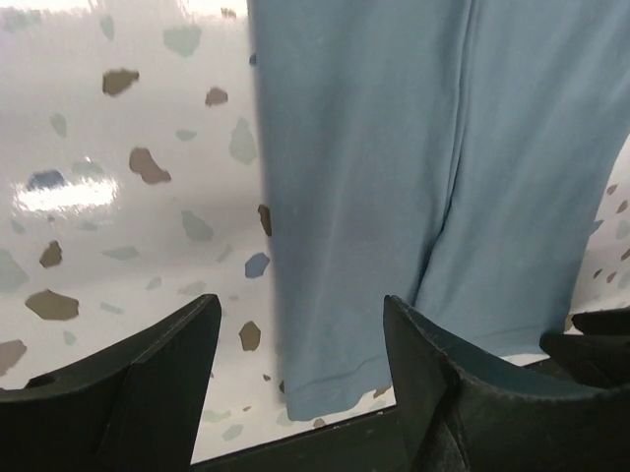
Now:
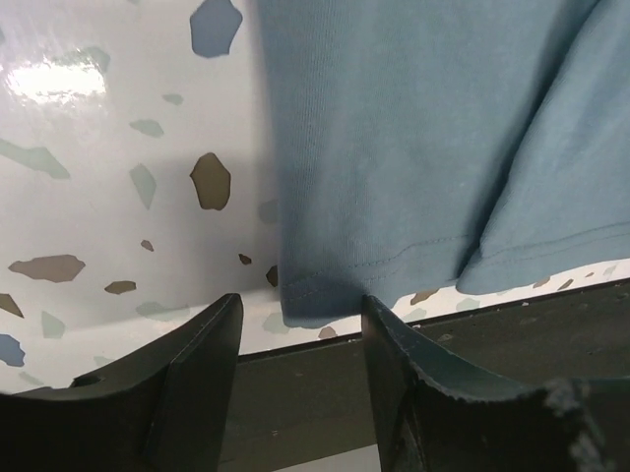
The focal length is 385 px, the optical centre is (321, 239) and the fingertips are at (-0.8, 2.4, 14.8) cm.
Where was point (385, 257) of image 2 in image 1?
[349, 371]
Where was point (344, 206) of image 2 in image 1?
[324, 341]
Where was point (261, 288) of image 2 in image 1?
[275, 395]
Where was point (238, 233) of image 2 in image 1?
[263, 362]
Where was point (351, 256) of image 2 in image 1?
[329, 371]
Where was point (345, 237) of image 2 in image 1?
[324, 360]
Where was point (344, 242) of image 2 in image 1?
[323, 363]
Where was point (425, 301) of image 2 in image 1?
[383, 395]
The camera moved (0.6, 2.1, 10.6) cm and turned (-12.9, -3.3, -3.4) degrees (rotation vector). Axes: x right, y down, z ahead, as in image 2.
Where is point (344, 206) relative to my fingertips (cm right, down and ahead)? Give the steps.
In image 1: (324, 341)
Lens distortion: small
Corrected for the turn = (324, 341) rotated by (12.9, 3.3, 3.4) degrees = (342, 253)
Shift in y = 253 - 206 = 47 px
Pixels from centre = 253 - 239 = 14 px
Depth = (focal length × move down - pixels from centre × move ahead) / shift = (385 × 2.1 - 14 × 10.6) / 47 = (808.5 - 148.4) / 47 = 660.1 / 47 = 14.0 cm
Right of the camera = (x - centre x) × depth / focal length = (344 - 321) × 14.0 / 385 = 0.8 cm
Down from the camera = (y - centre y) × depth / focal length = (206 - 239) × 14.0 / 385 = -1.2 cm
Offset = (right, down, depth) - fingertips = (0.8, -1.2, 14.0) - (-0.8, 2.4, 14.8) = (1.6, -3.6, -0.8) cm
Between the fingers? no
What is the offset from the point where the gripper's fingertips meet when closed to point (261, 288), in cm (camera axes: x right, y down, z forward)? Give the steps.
In image 1: (275, 395)
Lens distortion: small
Corrected for the turn = (275, 395) rotated by (12.9, 3.3, 3.4) degrees = (293, 298)
Shift in x = 293 - 261 = 32 px
Pixels from centre = 293 - 321 = -28 px
Depth = (focal length × move right - pixels from centre × move ahead) / shift = (385 × 0.6 - (-28) × 10.6) / 32 = (231 - (-296.8)) / 32 = 527.8 / 32 = 16.5 cm
Right of the camera = (x - centre x) × depth / focal length = (261 - 321) × 16.5 / 385 = -2.6 cm
Down from the camera = (y - centre y) × depth / focal length = (288 - 239) × 16.5 / 385 = 2.1 cm
Offset = (right, down, depth) - fingertips = (-2.6, 2.1, 16.5) - (-0.8, 2.4, 14.8) = (-1.8, -0.3, 1.7) cm
Between the fingers? maybe
